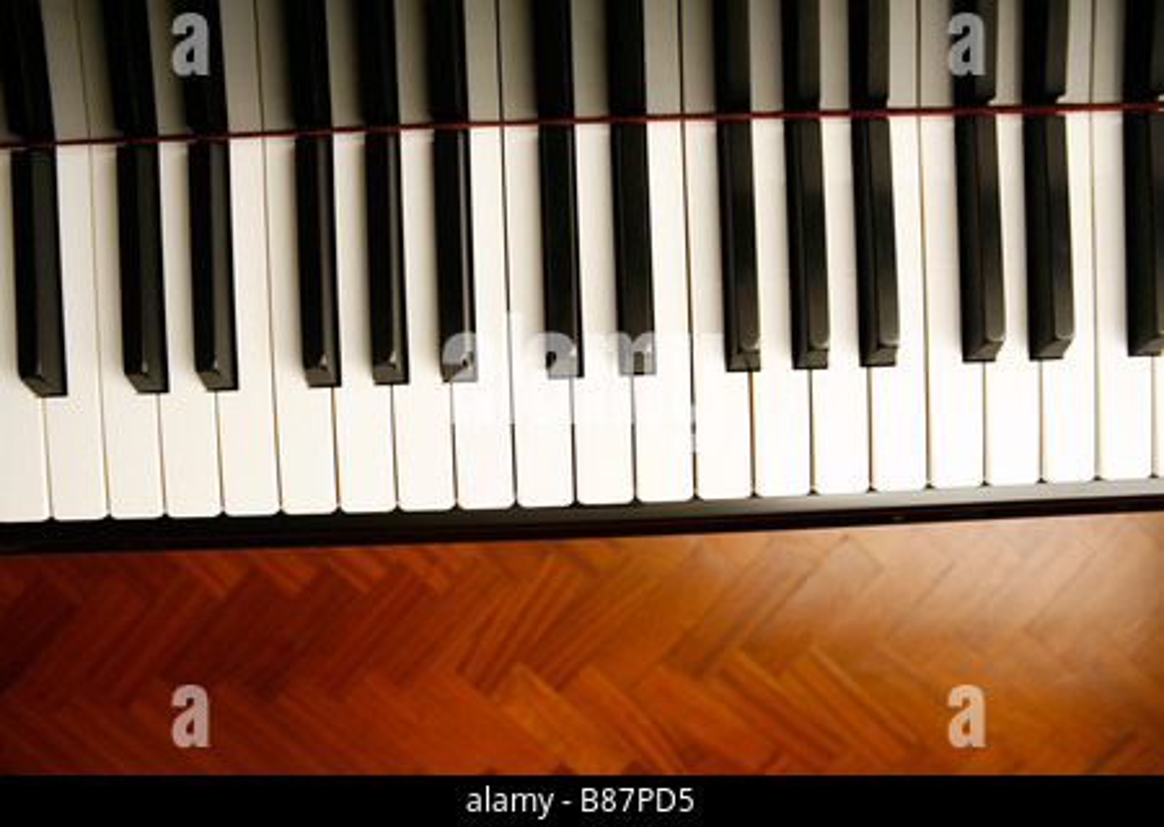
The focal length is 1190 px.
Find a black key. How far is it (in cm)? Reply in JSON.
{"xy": [456, 257], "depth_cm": 46.2}
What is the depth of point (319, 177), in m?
0.463
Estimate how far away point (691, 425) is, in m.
0.471
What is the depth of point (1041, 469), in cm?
47.8
